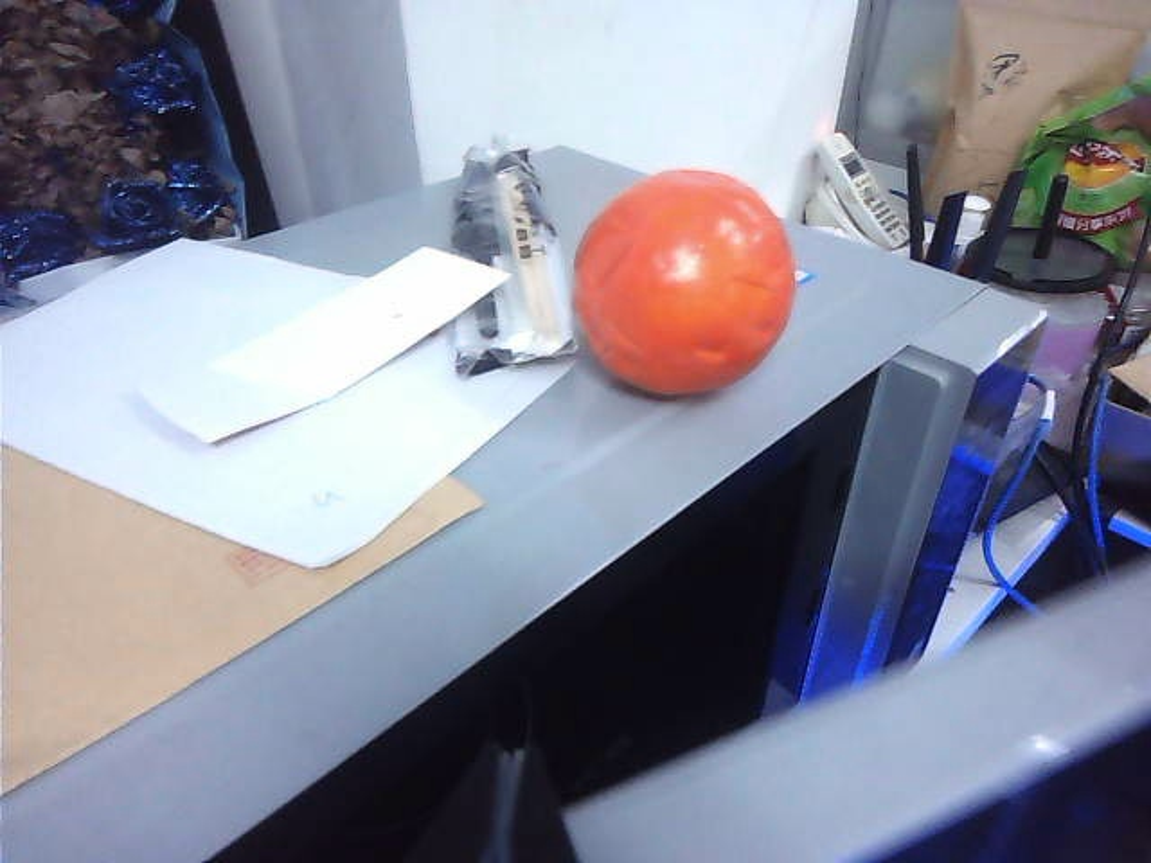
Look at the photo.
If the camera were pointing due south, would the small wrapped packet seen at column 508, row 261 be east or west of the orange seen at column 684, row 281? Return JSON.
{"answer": "east"}
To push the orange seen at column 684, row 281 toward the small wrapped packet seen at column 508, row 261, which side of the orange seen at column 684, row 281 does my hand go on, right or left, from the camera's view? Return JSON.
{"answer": "right"}
